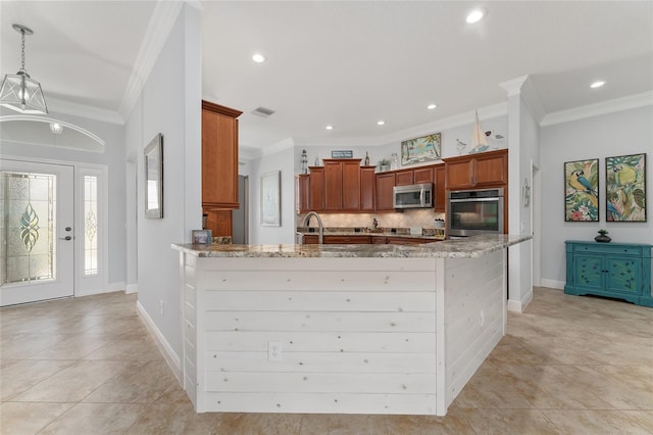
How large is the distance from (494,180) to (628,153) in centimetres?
212

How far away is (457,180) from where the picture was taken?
4465mm

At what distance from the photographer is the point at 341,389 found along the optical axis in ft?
5.76

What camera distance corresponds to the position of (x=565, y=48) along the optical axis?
291 centimetres

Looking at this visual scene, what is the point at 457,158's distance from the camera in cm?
443

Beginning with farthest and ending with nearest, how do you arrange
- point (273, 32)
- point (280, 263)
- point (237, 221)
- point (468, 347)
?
1. point (237, 221)
2. point (273, 32)
3. point (468, 347)
4. point (280, 263)

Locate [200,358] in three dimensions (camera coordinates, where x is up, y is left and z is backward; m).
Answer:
(-0.85, 0.76, -1.76)

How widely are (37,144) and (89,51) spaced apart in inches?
87.1

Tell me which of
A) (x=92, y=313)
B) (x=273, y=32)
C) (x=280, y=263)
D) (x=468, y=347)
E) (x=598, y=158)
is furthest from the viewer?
(x=598, y=158)

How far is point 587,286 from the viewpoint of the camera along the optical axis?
4.30m

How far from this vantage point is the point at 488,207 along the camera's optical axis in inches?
159

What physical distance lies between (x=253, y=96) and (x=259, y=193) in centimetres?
350

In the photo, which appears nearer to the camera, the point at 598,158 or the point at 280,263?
the point at 280,263

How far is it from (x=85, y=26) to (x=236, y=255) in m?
2.67

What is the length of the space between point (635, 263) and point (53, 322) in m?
7.34

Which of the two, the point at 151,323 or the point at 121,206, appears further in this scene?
the point at 121,206

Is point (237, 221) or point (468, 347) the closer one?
point (468, 347)

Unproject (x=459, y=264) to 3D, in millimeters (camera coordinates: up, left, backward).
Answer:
(-312, -874, -1924)

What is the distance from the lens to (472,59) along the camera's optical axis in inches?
123

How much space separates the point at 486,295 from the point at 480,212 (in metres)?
2.01

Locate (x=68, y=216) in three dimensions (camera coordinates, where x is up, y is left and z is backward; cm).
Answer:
(1, 386, -439)

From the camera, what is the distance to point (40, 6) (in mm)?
2316

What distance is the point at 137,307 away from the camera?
146 inches
